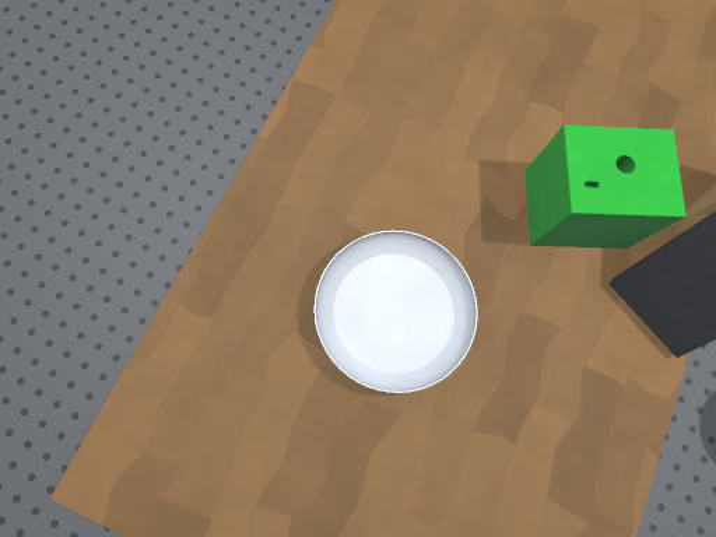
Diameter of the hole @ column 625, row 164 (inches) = 0.5
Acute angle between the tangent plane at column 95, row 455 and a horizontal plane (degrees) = 0
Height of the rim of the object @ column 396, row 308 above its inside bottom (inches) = 0.6
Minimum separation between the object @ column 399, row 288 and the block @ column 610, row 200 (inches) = 2.4
